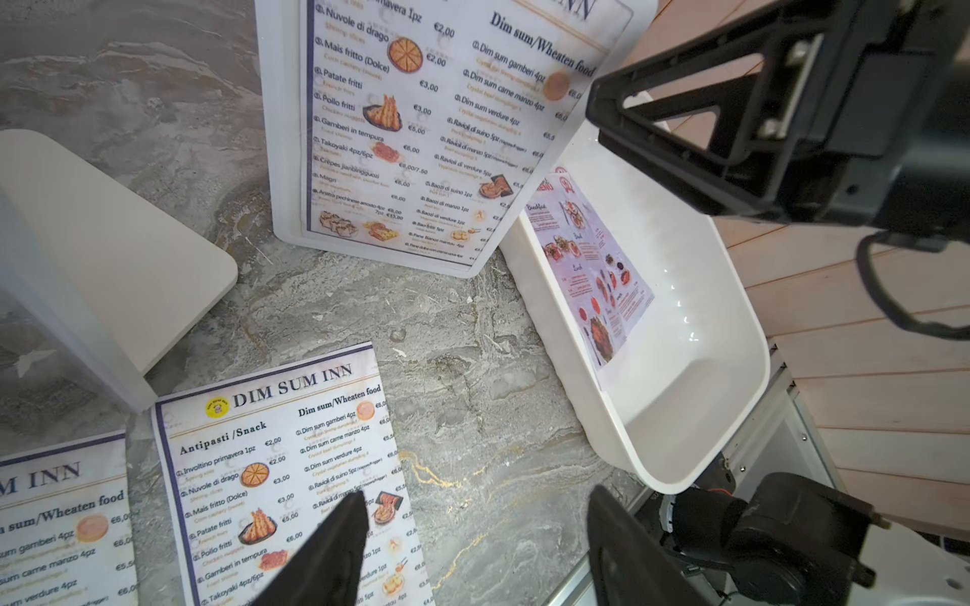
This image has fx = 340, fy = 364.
estimated depth of the Dim Sum Inn menu seen at (420, 130): 7.2 inches
planar fingertip move to the Dim Sum Inn menu seen at (420, 130): 1.2 inches left, 3.4 inches up
